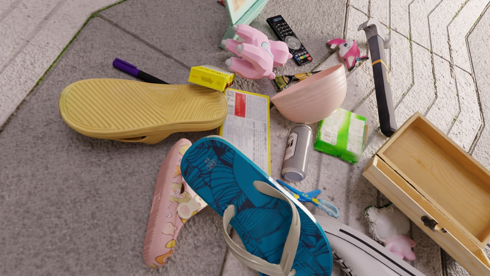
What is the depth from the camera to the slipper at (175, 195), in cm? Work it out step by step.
Edge pixels: (185, 138), (158, 267)
True size parallel to the image plane ≈ 19.5 cm
Size in the image = √((185 - 158)² + (267 - 138)²) = 132 px
Focal length ≈ 350 px
Distance = focal length × true size / size in the image = 350 × 19.5 / 132 = 51.7 cm
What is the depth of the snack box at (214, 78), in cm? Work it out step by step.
Edge pixels: (190, 70), (232, 83)
True size parallel to the image plane ≈ 8.0 cm
Size in the image = √((232 - 190)² + (83 - 70)²) = 44 px
Distance = focal length × true size / size in the image = 350 × 8.0 / 44 = 63.6 cm
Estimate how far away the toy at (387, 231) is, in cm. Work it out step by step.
Edge pixels: (390, 201), (405, 259)
True size parallel to the image plane ≈ 10.4 cm
Size in the image = √((405 - 390)² + (259 - 201)²) = 60 px
Distance = focal length × true size / size in the image = 350 × 10.4 / 60 = 60.7 cm
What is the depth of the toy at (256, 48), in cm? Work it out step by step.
Edge pixels: (226, 38), (283, 66)
True size parallel to the image plane ≈ 12.8 cm
Size in the image = √((283 - 226)² + (66 - 38)²) = 64 px
Distance = focal length × true size / size in the image = 350 × 12.8 / 64 = 70.0 cm
